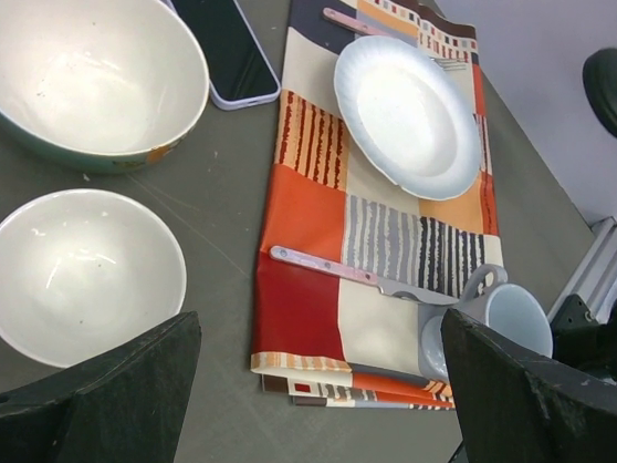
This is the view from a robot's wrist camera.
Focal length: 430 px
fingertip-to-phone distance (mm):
377
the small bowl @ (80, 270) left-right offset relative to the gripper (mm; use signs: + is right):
-170
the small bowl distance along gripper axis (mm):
111
